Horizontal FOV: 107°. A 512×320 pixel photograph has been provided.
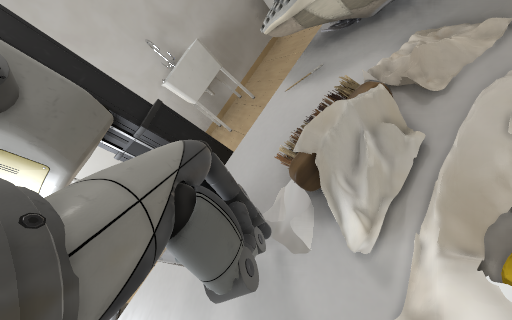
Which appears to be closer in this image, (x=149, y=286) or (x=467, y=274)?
(x=467, y=274)

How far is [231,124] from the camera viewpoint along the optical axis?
2465mm

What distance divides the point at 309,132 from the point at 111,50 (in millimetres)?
2718

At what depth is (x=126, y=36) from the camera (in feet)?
6.80

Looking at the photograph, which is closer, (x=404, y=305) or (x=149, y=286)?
(x=404, y=305)

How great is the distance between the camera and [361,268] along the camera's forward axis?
134mm

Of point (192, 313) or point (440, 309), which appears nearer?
point (440, 309)

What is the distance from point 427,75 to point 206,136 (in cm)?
59.3

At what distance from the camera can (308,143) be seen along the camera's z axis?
0.541 ft

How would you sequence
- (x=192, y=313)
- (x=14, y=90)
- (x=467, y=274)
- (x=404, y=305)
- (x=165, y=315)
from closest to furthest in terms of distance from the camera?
(x=467, y=274)
(x=404, y=305)
(x=192, y=313)
(x=165, y=315)
(x=14, y=90)

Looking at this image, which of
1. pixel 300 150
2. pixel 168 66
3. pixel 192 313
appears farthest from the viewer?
pixel 168 66

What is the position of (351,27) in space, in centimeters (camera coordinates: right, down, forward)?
(14.4, -20.0, 28.9)

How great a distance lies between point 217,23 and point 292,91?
274.0 centimetres

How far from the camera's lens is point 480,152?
112 mm

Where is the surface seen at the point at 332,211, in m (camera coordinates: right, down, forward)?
(0.061, 0.041, 0.154)

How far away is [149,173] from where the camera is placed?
0.07 m

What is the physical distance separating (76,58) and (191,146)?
0.57 meters

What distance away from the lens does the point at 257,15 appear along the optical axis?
2.65 metres

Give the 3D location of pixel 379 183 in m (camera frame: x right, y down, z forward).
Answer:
(0.088, 0.017, 0.137)

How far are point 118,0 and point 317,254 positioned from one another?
288.2 centimetres

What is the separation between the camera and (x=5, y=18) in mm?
387

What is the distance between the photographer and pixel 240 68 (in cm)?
275.2

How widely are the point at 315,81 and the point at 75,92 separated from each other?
46.1cm
